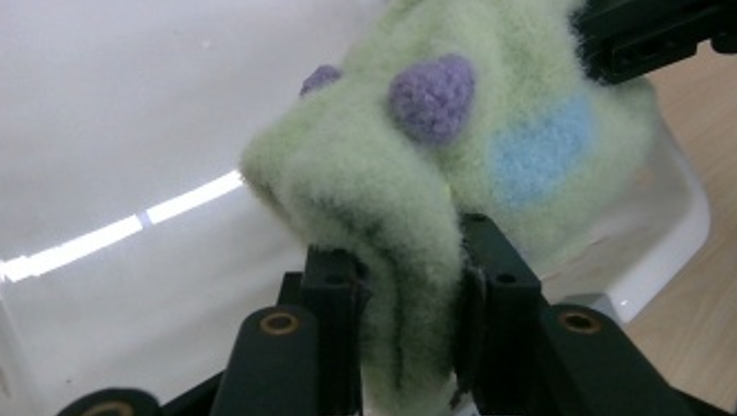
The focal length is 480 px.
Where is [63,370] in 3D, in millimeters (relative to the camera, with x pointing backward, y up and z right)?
(-141, -49, -91)

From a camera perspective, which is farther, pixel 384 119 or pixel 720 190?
pixel 720 190

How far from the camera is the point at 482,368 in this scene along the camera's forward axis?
7.6cm

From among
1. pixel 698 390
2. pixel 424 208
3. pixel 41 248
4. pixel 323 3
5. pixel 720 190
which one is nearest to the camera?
pixel 424 208

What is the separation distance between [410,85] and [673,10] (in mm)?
75

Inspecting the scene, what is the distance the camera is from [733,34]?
0.112m

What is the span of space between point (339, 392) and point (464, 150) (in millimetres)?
49

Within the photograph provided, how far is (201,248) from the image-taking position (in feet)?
0.555

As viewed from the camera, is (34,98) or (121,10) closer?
(34,98)

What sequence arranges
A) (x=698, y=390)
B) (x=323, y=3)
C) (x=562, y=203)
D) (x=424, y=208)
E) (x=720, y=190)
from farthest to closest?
1. (x=720, y=190)
2. (x=698, y=390)
3. (x=323, y=3)
4. (x=562, y=203)
5. (x=424, y=208)

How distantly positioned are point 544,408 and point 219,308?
0.124 m

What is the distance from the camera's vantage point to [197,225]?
171 millimetres

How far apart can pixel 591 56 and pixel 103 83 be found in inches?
6.27

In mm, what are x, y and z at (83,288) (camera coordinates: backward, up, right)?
(-149, -25, -90)

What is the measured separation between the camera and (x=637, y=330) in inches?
9.77

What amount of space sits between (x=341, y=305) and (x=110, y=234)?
4.54 inches

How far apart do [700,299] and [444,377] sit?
10.16 inches

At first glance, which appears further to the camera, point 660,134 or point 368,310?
point 660,134

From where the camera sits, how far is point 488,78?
94mm

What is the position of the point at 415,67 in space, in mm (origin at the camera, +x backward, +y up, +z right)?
(-87, 25, 8)

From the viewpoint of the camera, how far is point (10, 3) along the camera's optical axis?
166 millimetres

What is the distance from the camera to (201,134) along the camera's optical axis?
7.15 inches

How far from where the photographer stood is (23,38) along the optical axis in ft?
0.538
